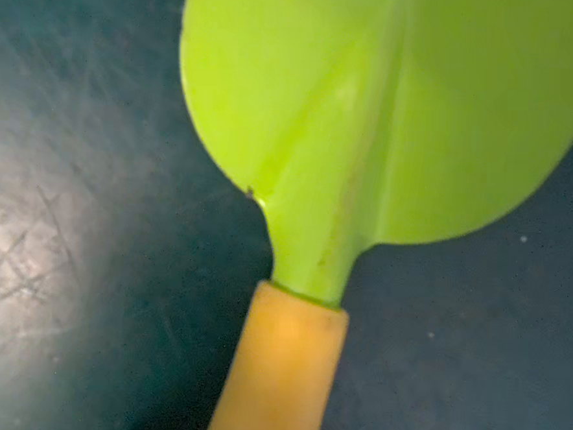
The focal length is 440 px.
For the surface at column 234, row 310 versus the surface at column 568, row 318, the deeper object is the surface at column 568, row 318.
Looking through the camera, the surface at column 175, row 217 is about 8.1 cm away.
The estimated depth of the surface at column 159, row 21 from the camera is 7.4 cm.
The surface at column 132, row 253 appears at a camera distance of 8.0 cm.
